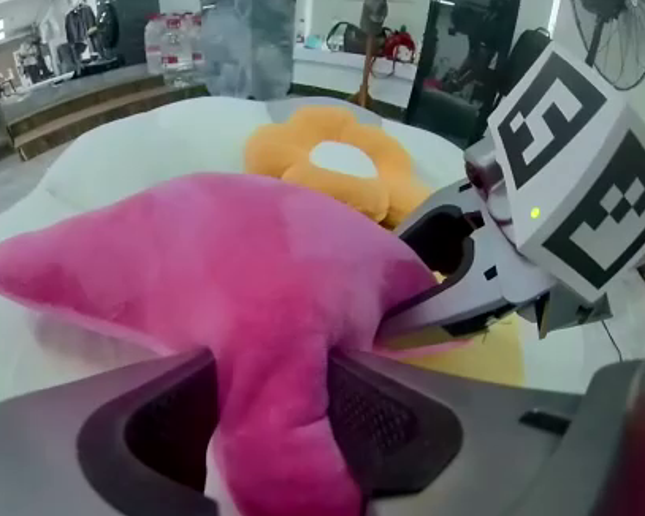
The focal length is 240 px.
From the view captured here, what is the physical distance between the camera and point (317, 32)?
1.46m

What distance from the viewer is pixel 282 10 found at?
117.3cm

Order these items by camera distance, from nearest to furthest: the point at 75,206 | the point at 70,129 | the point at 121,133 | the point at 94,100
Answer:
the point at 75,206
the point at 121,133
the point at 70,129
the point at 94,100

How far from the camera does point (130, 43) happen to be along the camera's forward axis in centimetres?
125.1

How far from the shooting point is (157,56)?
122.5 centimetres

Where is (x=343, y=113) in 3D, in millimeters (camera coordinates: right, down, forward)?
(48, -271, 411)

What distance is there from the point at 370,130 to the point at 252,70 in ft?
4.72

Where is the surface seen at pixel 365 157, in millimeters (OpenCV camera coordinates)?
(80, -175, 407)

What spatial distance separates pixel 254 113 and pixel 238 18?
1383 mm

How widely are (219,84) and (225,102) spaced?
1499 mm

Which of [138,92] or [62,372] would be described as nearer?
[62,372]

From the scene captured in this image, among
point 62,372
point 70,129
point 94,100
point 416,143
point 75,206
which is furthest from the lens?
point 94,100

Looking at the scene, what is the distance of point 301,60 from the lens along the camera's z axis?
156.7 centimetres

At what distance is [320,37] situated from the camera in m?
1.47

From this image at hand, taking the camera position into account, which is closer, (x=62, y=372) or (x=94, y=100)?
(x=62, y=372)

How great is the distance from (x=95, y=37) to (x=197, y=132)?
312.1 centimetres

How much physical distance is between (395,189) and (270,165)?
188mm

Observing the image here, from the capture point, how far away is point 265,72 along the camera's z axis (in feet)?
4.53

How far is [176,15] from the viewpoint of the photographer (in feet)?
3.62

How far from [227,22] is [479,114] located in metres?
1.62

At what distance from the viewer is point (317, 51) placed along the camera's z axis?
1.48m

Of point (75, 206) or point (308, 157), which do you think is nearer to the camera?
point (75, 206)

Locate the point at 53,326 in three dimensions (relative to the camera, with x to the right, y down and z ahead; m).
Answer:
(-0.195, 0.061, 0.108)
